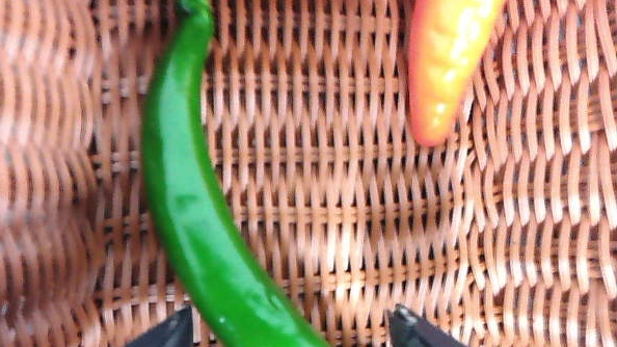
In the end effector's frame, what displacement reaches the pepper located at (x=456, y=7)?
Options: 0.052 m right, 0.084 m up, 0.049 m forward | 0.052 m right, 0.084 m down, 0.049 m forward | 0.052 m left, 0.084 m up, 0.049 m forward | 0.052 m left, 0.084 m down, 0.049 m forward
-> 0.052 m right, 0.084 m up, 0.049 m forward
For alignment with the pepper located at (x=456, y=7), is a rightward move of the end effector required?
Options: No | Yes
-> Yes
